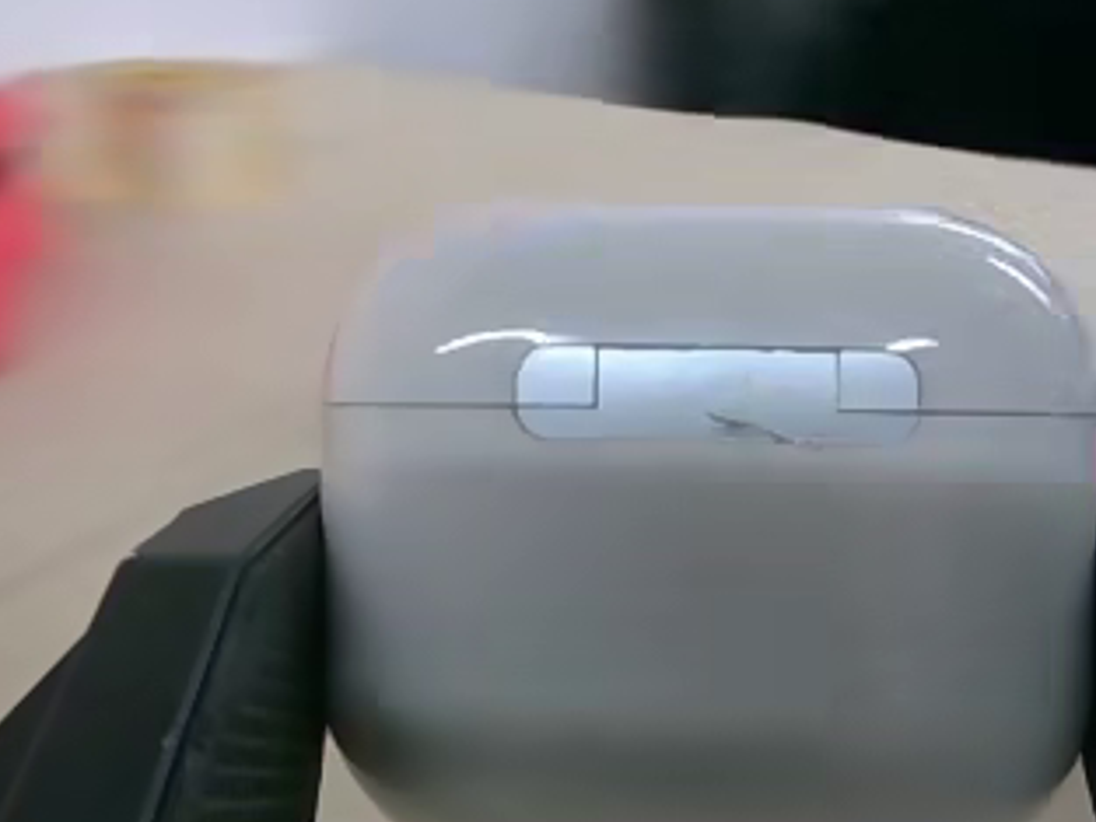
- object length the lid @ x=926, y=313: 46 millimetres
